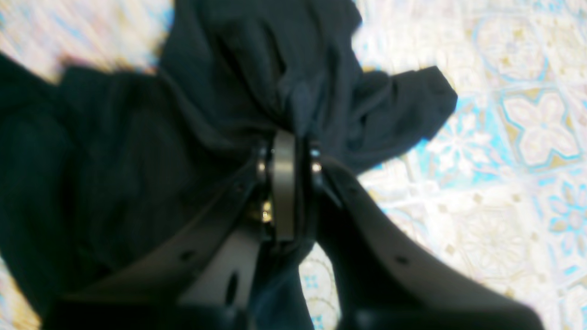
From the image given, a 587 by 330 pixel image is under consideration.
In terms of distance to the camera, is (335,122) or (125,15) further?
(125,15)

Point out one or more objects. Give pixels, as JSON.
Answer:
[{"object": "t-shirt", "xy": [113, 160]}]

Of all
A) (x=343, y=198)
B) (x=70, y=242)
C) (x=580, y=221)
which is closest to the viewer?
(x=343, y=198)

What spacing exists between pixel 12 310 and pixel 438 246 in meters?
0.34

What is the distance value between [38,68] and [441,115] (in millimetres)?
358

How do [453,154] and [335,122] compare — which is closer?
[335,122]

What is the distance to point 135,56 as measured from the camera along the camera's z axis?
0.24 metres

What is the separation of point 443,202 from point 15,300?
349mm

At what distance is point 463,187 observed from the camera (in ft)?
0.72

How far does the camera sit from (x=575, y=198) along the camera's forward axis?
21.8 centimetres

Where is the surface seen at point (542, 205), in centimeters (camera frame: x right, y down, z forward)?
(21.5, 3.5, 21.6)

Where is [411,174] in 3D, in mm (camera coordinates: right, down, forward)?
(103, 8, 222)

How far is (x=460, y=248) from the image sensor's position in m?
0.20

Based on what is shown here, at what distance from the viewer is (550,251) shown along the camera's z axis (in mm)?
205

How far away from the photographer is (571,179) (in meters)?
0.22

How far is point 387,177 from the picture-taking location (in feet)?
0.72

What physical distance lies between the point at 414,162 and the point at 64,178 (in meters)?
0.28

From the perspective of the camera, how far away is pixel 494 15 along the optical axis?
26.8 centimetres
